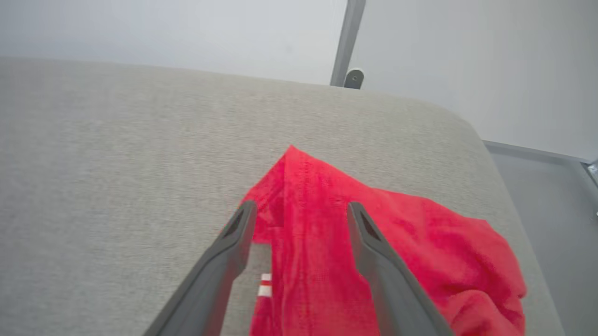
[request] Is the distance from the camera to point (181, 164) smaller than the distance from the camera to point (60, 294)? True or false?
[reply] False
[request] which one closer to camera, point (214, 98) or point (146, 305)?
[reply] point (146, 305)
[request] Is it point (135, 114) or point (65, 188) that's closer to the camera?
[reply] point (65, 188)
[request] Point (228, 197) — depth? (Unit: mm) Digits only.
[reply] 220
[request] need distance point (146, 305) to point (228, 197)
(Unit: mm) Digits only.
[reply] 102
